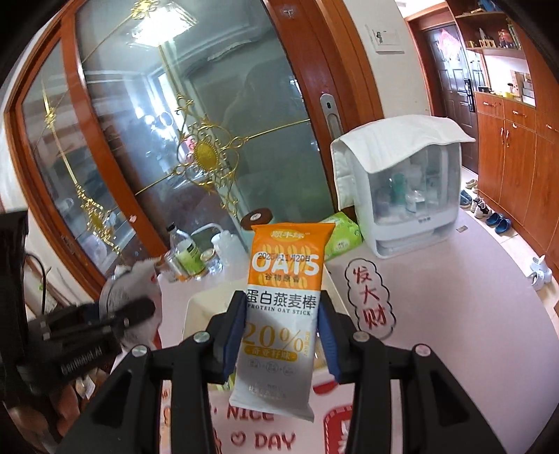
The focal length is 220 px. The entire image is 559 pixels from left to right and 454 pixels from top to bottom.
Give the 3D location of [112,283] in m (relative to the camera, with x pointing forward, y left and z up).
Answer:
(0.156, 0.161, -0.041)

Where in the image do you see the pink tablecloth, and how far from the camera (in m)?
[454,297], 0.311 m

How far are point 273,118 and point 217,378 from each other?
545mm

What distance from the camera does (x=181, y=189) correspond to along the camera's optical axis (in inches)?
23.00

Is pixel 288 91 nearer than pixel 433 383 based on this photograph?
No

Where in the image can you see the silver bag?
(135, 283)

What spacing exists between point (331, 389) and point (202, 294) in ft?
1.094

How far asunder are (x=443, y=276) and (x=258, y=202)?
0.523m

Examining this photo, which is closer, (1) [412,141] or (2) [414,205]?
(1) [412,141]

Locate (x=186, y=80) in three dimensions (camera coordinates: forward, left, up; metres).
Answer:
(0.401, 0.246, 0.419)

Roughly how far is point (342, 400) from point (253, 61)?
0.726m

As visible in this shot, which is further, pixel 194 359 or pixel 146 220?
pixel 146 220

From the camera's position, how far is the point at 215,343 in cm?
7.2

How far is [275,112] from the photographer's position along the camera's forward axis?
467mm

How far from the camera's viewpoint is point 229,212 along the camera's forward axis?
63.1 cm

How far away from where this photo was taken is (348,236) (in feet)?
1.663

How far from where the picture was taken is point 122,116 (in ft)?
1.429

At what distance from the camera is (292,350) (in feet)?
0.317

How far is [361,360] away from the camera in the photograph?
6.4 cm
